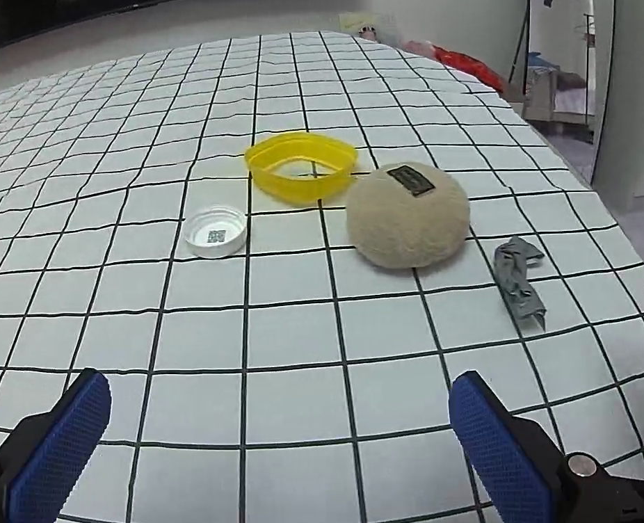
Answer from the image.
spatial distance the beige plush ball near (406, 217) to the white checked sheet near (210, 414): 135 mm.
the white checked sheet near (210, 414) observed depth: 175 mm.
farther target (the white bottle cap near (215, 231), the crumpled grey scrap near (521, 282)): The white bottle cap.
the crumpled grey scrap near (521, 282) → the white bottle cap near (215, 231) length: 182 mm.
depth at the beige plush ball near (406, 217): 215 mm.
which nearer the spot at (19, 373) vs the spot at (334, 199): The spot at (19, 373).
